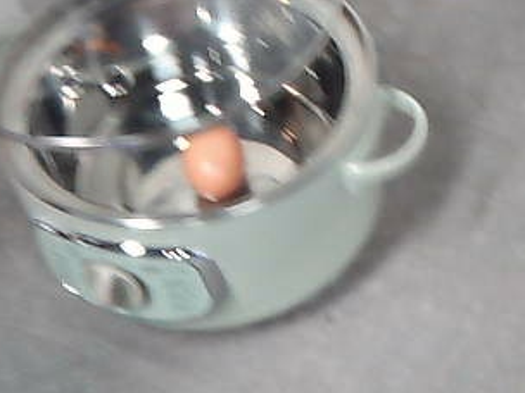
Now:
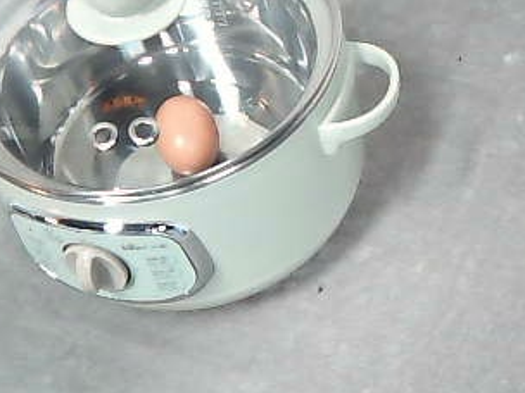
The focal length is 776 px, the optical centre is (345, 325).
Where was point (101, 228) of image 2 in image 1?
[122, 249]
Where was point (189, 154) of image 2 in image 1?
[214, 180]
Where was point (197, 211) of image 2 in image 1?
[219, 240]
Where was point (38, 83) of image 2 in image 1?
[72, 98]
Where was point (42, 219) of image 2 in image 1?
[65, 236]
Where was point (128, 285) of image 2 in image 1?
[144, 304]
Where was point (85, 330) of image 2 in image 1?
[95, 341]
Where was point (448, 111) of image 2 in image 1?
[466, 154]
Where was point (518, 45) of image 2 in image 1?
out of view
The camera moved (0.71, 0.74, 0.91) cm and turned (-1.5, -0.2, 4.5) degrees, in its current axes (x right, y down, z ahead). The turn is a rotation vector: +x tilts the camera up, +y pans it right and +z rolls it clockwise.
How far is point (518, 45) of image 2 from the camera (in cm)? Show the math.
In image 1: out of view, so can't triangulate
Estimated depth: about 62.1 cm
